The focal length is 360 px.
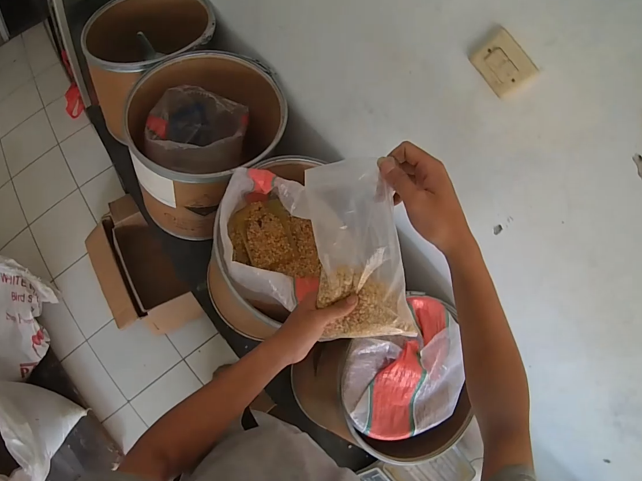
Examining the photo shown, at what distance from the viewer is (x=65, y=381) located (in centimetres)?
99.9

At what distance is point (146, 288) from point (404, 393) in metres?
0.91

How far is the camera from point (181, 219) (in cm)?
85.4

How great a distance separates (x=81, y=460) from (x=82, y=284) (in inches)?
26.95

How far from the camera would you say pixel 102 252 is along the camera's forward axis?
1.14m

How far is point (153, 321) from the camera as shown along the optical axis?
47.14 inches

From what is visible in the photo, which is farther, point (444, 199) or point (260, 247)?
point (260, 247)

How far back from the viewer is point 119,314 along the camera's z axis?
1.15m

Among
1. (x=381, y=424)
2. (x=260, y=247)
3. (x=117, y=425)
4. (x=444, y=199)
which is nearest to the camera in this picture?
(x=444, y=199)

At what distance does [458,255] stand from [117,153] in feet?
3.58

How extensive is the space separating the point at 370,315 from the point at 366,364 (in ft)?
0.82

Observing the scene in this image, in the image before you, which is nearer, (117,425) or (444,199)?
(444,199)

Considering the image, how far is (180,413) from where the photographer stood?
36.8cm

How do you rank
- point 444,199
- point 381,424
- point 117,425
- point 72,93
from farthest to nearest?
point 72,93
point 117,425
point 381,424
point 444,199

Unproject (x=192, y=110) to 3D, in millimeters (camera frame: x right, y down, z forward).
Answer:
(-358, -371, 905)

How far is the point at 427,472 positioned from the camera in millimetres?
958

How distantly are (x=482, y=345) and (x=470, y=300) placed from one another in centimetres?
5.4

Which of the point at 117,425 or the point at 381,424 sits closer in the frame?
the point at 381,424

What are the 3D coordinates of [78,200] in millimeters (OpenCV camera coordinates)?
(-1066, -203, 1298)

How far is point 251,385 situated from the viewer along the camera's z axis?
1.372 feet

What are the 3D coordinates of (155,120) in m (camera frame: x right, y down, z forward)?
(-0.405, -0.305, 0.774)

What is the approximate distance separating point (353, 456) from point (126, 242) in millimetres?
1067

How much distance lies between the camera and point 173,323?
1.24 m
